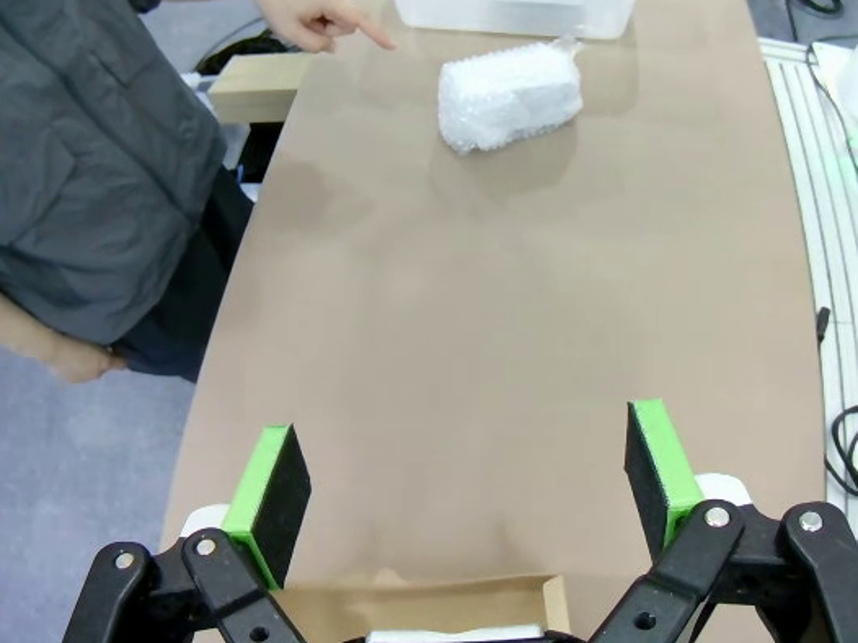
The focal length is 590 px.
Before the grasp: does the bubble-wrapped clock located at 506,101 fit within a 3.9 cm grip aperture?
Nope
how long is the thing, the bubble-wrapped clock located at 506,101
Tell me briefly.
Best guess, 15.2 cm.
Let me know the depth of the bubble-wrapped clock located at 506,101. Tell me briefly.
Estimated at 57.8 cm.
